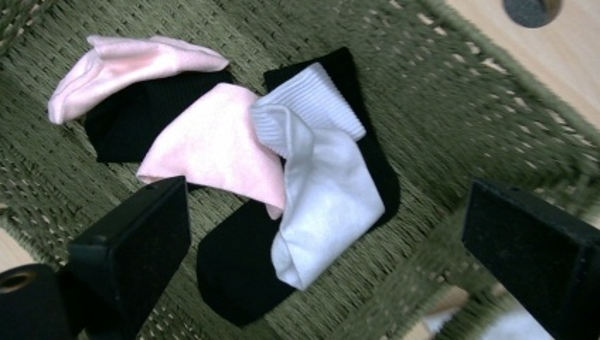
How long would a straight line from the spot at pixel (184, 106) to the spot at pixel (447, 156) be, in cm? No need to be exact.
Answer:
Roughly 22cm.
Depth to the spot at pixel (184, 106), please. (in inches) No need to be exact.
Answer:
Roughly 9in.
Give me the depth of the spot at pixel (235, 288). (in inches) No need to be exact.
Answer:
Roughly 10in.
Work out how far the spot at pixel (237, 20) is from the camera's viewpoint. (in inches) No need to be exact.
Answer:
Roughly 10in.
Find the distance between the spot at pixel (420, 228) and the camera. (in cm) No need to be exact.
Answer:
Roughly 25cm.
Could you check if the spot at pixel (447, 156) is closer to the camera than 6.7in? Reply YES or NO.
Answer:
NO.
